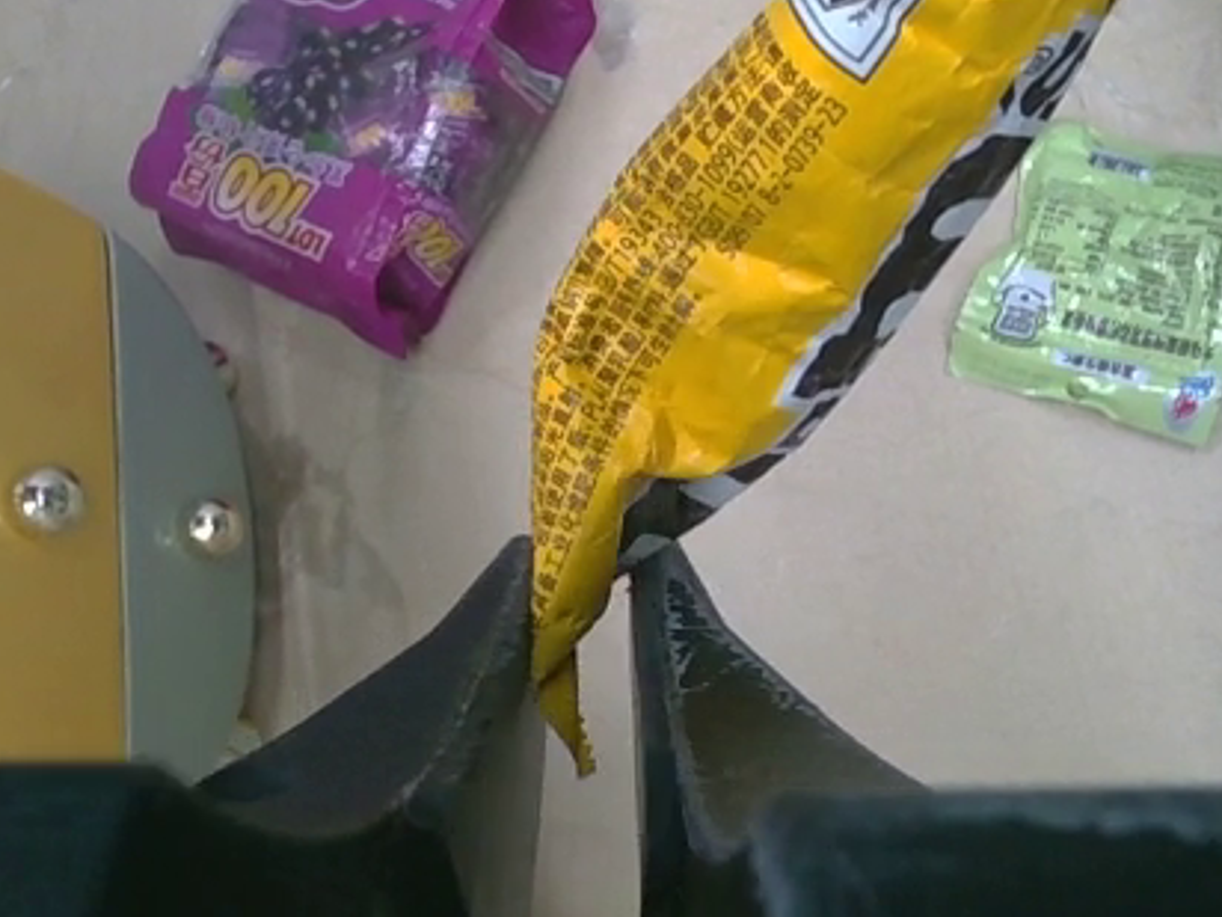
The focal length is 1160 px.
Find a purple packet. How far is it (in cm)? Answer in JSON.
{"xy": [360, 105], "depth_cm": 42.9}
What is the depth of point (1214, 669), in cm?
37.3
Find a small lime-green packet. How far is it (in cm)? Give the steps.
Position in the image: (1113, 277)
Opposite edges: (1077, 404), (1152, 151)
Size in the image = √((1152 − 1077)² + (404 − 151)²) = 264 px
Real size ≈ 9.6 cm
Distance from the camera = focal length × real size ÷ size in the image = 1160 × 9.6 ÷ 264 = 42.2 cm
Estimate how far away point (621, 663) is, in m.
0.425
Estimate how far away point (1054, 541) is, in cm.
39.5
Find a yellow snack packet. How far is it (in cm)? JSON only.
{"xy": [820, 152], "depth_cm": 9.5}
